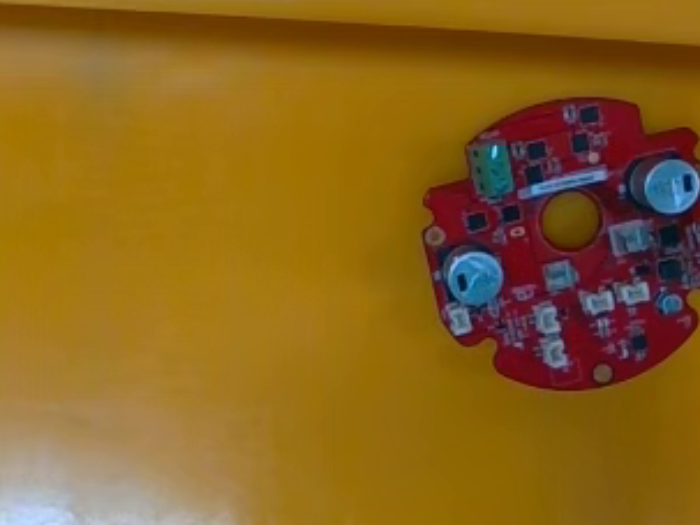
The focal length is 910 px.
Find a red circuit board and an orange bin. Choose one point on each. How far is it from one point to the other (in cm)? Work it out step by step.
Red circuit board: at (627, 301), depth ≈ 28.2 cm
Orange bin: at (125, 3), depth ≈ 20.9 cm
Offset across the image ≈ 16.0 cm
Depth offset = 28.2 − 20.9 = 7.3 cm
Distance = √(offset across the image² + depth offset²) = √(16.0² + 7.3²) = 17.6 cm
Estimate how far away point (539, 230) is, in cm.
28.1
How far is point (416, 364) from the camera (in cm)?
30.2
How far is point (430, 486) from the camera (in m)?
0.316
